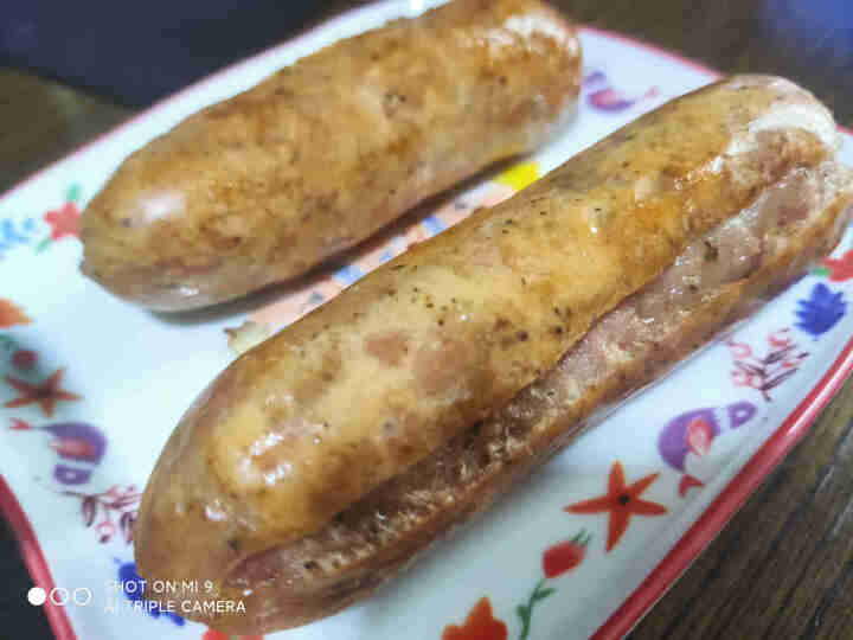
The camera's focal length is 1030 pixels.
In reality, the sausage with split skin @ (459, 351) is 3.5 cm wide.
